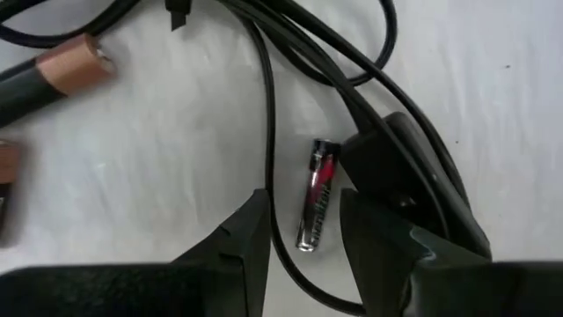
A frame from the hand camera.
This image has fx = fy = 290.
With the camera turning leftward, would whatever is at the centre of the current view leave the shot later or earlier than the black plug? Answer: Later.
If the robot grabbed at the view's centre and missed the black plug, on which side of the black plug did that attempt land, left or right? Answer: Left.
